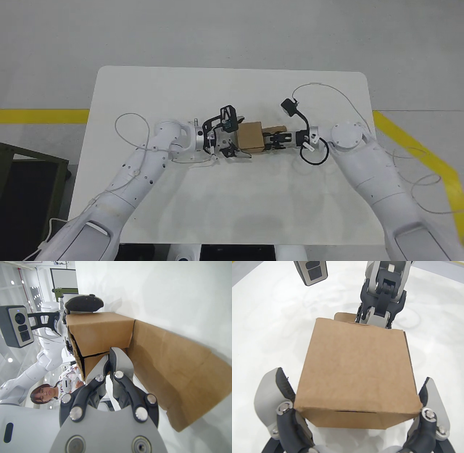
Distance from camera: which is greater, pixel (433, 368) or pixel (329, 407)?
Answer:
Pixel (433, 368)
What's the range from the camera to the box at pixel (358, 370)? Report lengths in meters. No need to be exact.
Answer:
0.09 m
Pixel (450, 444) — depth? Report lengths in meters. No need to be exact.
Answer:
0.07 m
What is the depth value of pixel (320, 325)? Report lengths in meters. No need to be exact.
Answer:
0.12 m
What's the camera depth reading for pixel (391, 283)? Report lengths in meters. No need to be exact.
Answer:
0.13 m
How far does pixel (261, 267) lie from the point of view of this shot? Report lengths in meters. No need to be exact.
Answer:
0.32 m
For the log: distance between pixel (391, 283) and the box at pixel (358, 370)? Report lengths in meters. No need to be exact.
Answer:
0.09 m
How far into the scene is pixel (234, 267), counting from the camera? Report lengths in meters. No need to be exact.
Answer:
1.61 m
